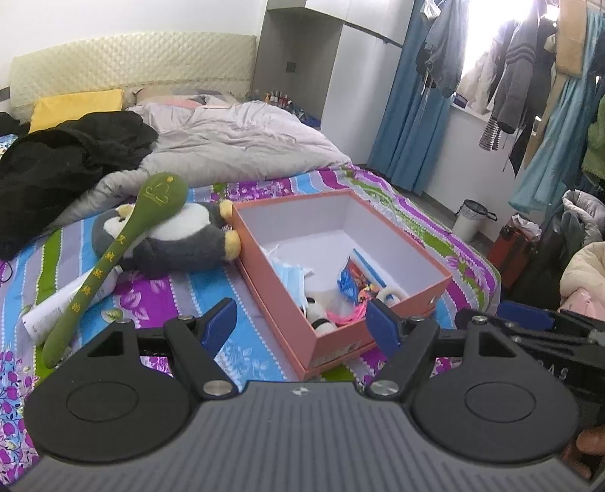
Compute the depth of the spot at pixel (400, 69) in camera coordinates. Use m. 2.059
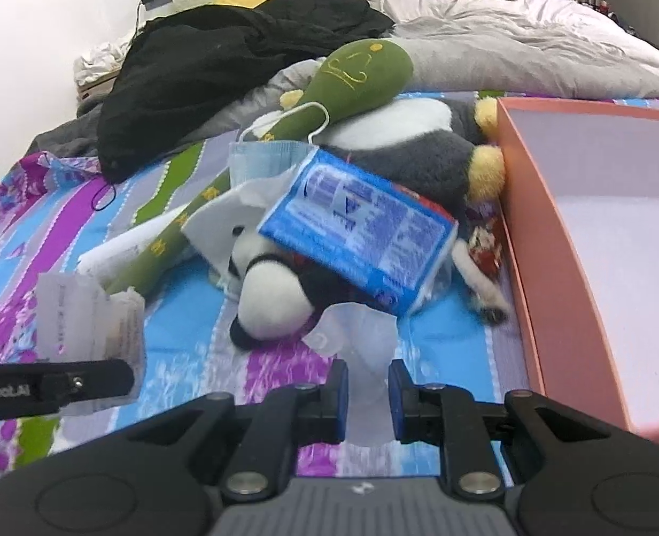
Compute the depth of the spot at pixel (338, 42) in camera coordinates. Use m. 0.607
